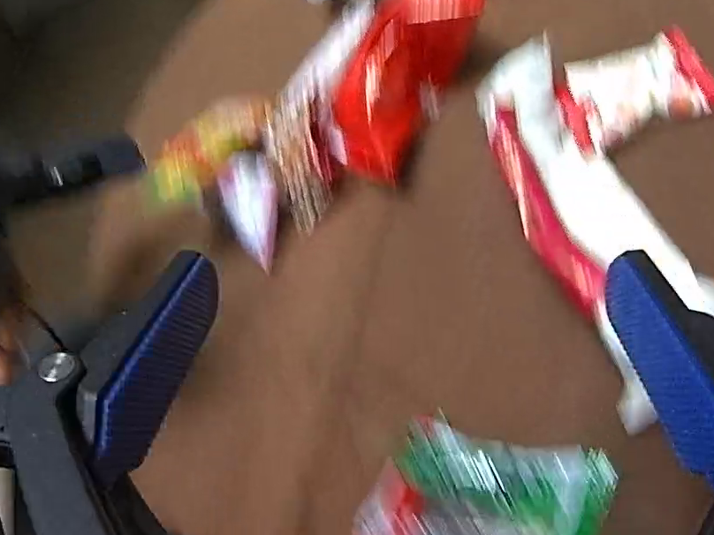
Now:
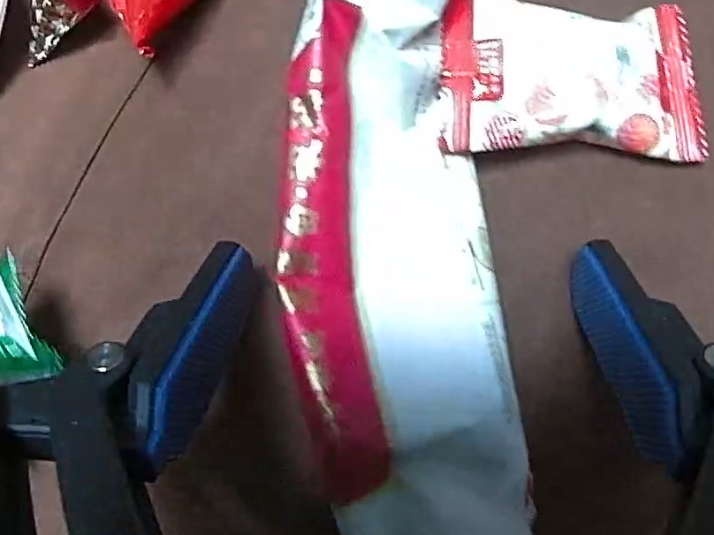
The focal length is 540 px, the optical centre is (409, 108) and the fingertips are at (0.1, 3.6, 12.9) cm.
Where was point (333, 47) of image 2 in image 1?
[506, 124]
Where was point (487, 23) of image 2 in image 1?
[577, 84]
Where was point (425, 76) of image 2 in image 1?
[559, 126]
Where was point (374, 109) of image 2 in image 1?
[542, 153]
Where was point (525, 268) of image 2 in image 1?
[660, 199]
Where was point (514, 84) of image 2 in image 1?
[605, 110]
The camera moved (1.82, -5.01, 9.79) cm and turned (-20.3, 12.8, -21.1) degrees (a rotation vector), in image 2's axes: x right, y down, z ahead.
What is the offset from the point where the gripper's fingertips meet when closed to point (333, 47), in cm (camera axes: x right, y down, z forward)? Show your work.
Match in image 1: (506, 124)
Lens distortion: small
Without the rotation = (506, 124) rotated by (20.3, -12.8, 21.1) degrees = (411, -56)
Parallax in y = -56 − 47 = -103 px
Pixels from centre = -56 − 108 = -164 px
Depth = (focal length × move down − pixels from centre × move ahead) ÷ parallax = (540 × (-5.01) − (-164) × 9.79) ÷ (-103) = (-2705.4 − (-1605.56)) ÷ (-103) = -1099.84 ÷ (-103) = 10.7 cm
Right of the camera = (x − centre x) × depth ÷ focal length = (333 − 409) × 10.7 ÷ 540 = -1.5 cm
Down from the camera = (y − centre y) × depth ÷ focal length = (47 − 108) × 10.7 ÷ 540 = -1.2 cm
From the fingertips = (right, down, depth) − fingertips = (-1.5, -1.2, 10.7) − (0.1, 3.6, 12.9) = (-1.6, -4.8, -2.2) cm
Would closing now pinch that exact spot? no
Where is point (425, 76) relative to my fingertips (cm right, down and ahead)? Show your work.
Match in image 1: (559, 126)
Lens distortion: small
Without the rotation = (559, 126) rotated by (20.3, -12.8, 21.1) degrees = (458, -33)
Parallax in y = -33 − 76 = -109 px
Pixels from centre = -33 − 108 = -141 px
Depth = (focal length × move down − pixels from centre × move ahead) ÷ parallax = (540 × (-5.01) − (-141) × 9.79) ÷ (-109) = (-2705.4 − (-1380.39)) ÷ (-109) = -1325.01 ÷ (-109) = 12.2 cm
Right of the camera = (x − centre x) × depth ÷ focal length = (425 − 409) × 12.2 ÷ 540 = 0.4 cm
Down from the camera = (y − centre y) × depth ÷ focal length = (76 − 108) × 12.2 ÷ 540 = -0.7 cm
From the fingertips = (right, down, depth) − fingertips = (0.4, -0.7, 12.2) − (0.1, 3.6, 12.9) = (0.3, -4.3, -0.7) cm
Would closing now pinch that exact spot? no
